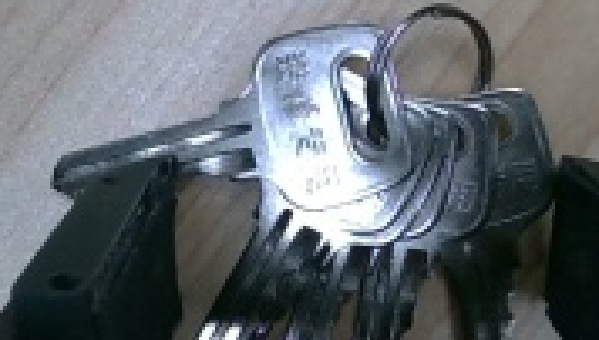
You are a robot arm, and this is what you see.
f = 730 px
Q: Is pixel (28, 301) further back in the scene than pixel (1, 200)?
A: no
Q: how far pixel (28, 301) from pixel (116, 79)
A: About 4.8cm.
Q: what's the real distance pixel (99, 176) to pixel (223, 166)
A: About 1.8cm apart.
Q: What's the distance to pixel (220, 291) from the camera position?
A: About 10.7cm from the camera.
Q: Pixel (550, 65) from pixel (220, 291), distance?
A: 5.8cm
